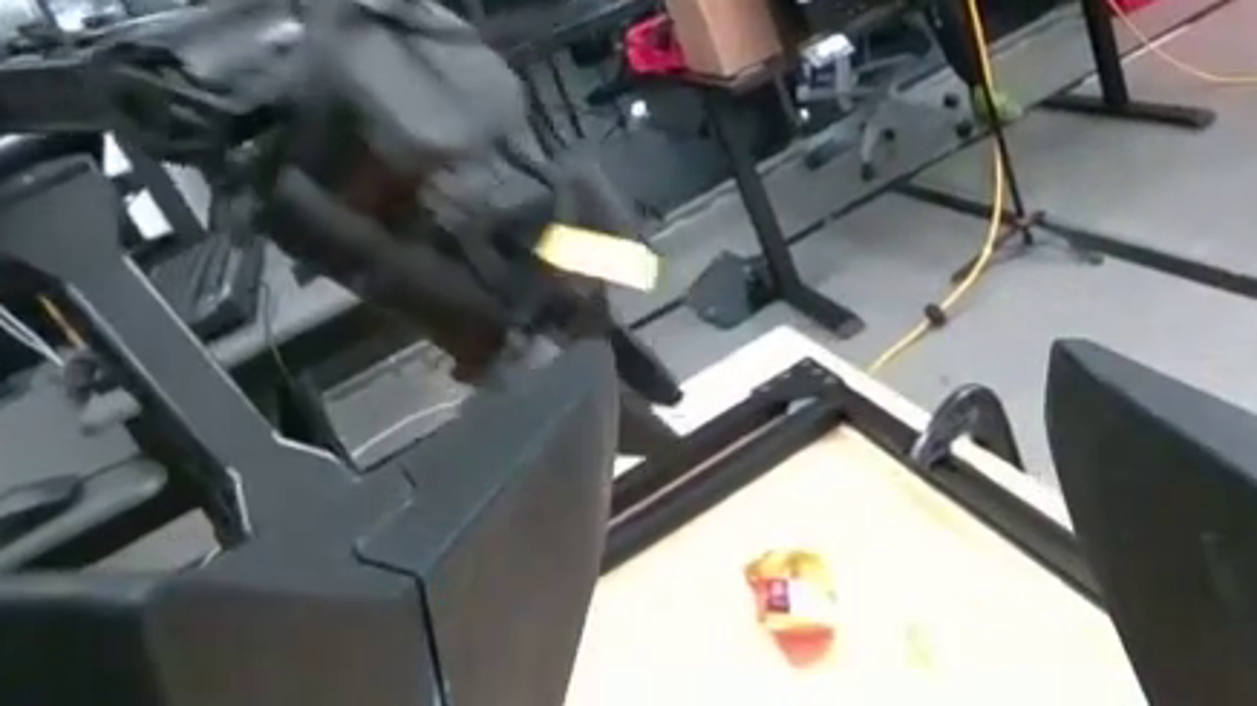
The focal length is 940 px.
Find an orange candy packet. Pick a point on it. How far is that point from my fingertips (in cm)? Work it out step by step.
Where the fingertips would meet: pixel (847, 378), depth ≈ 10.9 cm
Orange candy packet: pixel (785, 574), depth ≈ 56.1 cm
Ahead = object depth - fingertip depth = 56.1 - 10.9 = 45.2 cm
Right of the fingertips ≈ 0.7 cm
Down from the fingertips ≈ 19.6 cm
Total distance = sqrt(ahead^2 + right^2 + down^2) = sqrt(45.2^2 + 0.7^2 + 19.6^2) = 49.3 cm
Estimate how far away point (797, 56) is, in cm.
232.6
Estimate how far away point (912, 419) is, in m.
0.66
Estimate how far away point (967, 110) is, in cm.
384.0
